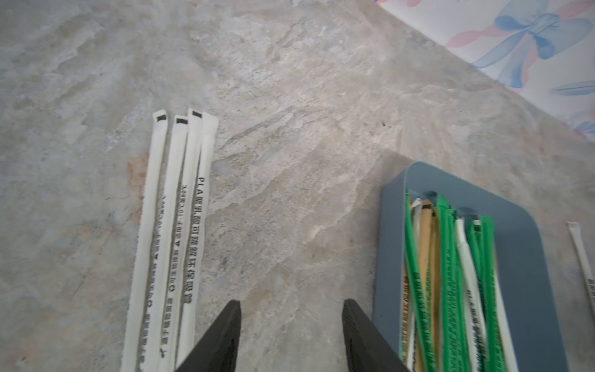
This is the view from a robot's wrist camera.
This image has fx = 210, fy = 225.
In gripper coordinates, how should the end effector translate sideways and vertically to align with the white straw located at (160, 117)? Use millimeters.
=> 118 millimeters to the left; 58 millimeters up
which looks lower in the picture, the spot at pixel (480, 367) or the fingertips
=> the spot at pixel (480, 367)
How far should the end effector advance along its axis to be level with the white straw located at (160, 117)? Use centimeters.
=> 12.9 centimeters
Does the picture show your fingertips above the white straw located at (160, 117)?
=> no
